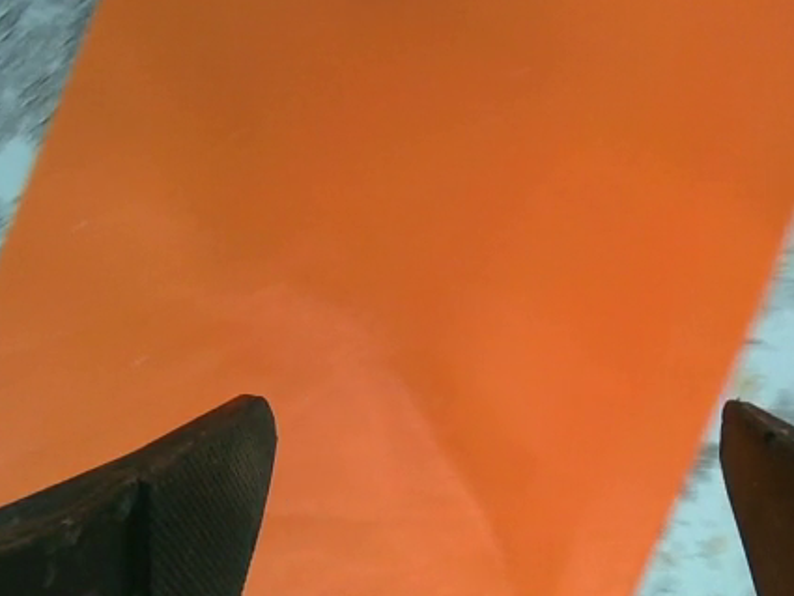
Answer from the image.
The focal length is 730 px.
Query: Should the jaws be shifted right to match up with the paper at (426, 159)? (yes/no)
Result: No.
Query: Looking down the gripper's axis, how far ahead of the tips is the paper at (426, 159) (millimeters)? Digits only.
Result: 127
